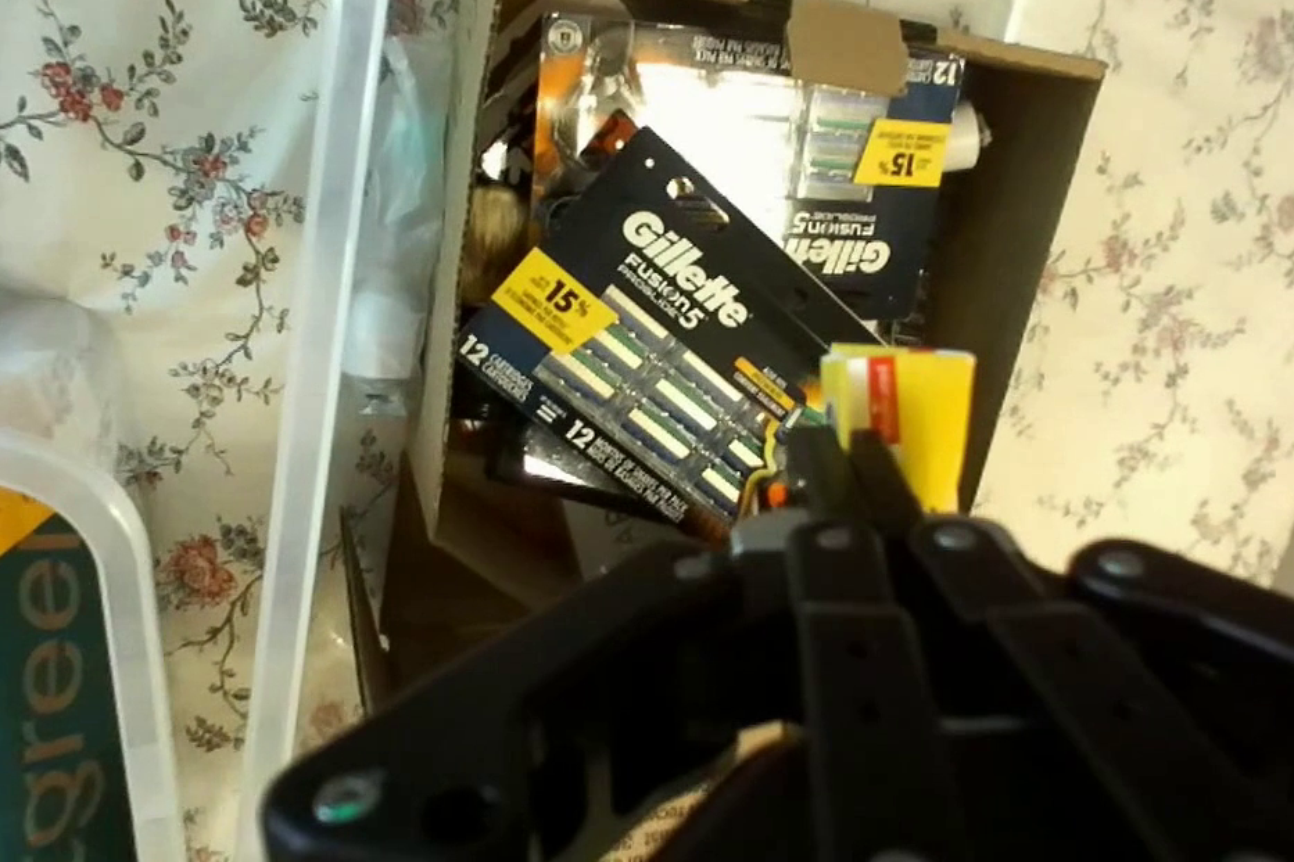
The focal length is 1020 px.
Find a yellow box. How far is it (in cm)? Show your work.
Position in the image: (939, 419)
Opposite edges: (833, 418), (967, 434)
Size in pixels = √((967 - 833)² + (434 - 418)²) = 135 px
True size ≈ 2.2 cm
Depth = focal length × true size / size in pixels = 1020 × 2.2 / 135 = 16.6 cm
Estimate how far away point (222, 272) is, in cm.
45.4
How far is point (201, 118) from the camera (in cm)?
43.4
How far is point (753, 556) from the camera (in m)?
0.133
